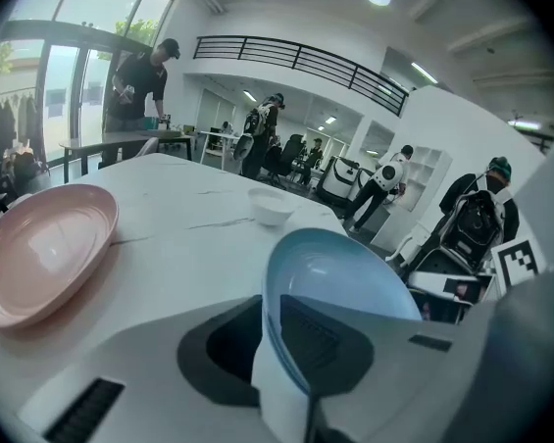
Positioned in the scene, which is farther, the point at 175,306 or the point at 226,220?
the point at 226,220

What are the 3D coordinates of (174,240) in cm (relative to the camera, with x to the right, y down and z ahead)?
(-14.1, 2.6, 17.5)

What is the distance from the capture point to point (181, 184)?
0.308 m

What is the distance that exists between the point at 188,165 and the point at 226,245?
14.88 inches

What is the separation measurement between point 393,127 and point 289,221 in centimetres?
462.6

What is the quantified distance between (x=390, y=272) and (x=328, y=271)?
0.085 m

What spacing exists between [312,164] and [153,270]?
3432 mm

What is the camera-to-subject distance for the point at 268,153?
2529 mm

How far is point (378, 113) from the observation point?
2838 millimetres

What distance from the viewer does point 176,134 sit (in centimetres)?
101.3

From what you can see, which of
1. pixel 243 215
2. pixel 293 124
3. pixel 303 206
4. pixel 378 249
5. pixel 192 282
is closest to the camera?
pixel 192 282

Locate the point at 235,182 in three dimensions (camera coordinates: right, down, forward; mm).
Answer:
(-121, -116, 421)

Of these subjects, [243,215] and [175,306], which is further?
[243,215]

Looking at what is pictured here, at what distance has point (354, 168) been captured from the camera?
2.930 meters

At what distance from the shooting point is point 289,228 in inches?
11.97

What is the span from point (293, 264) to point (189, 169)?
434 millimetres

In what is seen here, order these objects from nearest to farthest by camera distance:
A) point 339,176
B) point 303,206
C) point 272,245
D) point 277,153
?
1. point 272,245
2. point 303,206
3. point 277,153
4. point 339,176

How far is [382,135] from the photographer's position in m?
3.597

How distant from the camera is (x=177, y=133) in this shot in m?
1.022

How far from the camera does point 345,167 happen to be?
2.937 meters

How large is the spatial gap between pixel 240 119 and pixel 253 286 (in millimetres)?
7597

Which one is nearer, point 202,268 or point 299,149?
point 202,268

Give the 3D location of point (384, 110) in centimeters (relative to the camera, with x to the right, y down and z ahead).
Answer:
(274.2, -279.0, 276.1)
